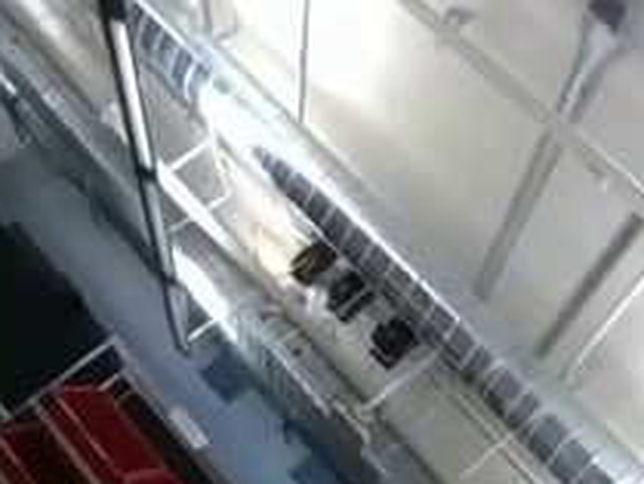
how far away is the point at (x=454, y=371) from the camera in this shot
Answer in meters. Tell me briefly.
4.15 m, roughly.
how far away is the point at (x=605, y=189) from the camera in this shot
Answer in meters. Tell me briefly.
2.93 m, roughly.
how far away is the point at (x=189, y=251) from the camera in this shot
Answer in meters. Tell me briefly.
4.67 m, roughly.
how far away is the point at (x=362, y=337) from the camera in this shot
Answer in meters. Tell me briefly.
4.34 m, roughly.
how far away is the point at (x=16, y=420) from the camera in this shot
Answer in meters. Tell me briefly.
3.44 m, roughly.
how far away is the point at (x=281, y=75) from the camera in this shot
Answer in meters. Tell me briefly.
3.89 m, roughly.
